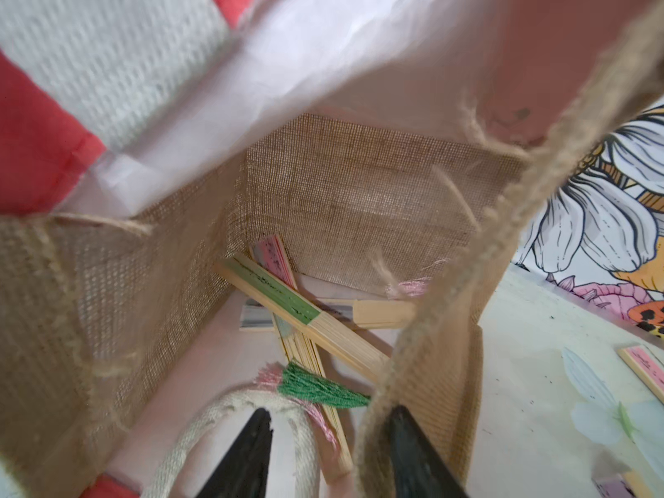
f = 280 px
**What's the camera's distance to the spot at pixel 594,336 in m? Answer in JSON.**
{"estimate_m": 0.306}

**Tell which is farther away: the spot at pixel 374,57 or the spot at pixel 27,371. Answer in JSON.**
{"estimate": "spot at pixel 27,371"}

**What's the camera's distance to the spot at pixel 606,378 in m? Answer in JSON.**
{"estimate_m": 0.273}

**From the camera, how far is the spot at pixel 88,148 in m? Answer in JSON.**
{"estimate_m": 0.074}

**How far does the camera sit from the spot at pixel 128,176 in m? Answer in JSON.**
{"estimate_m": 0.080}

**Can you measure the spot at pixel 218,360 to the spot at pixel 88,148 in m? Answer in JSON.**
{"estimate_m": 0.210}

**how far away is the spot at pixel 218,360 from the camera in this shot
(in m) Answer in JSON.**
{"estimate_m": 0.244}

